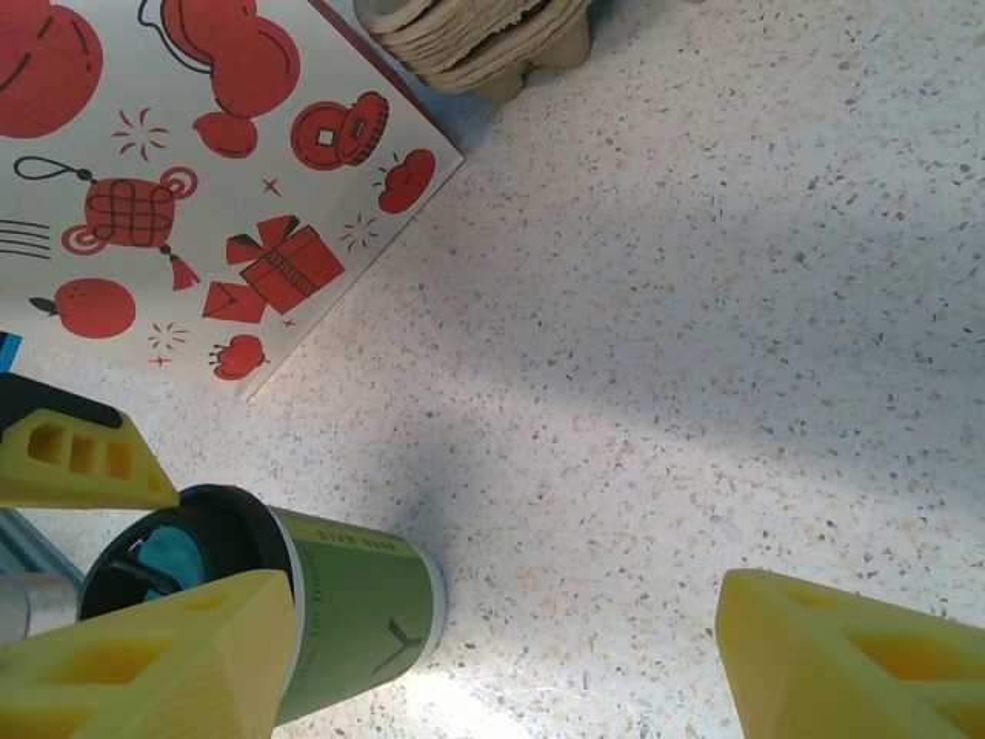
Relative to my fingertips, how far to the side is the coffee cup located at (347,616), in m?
0.052 metres to the left

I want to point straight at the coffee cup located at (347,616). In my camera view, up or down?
down

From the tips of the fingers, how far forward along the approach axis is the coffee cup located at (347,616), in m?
0.078 metres

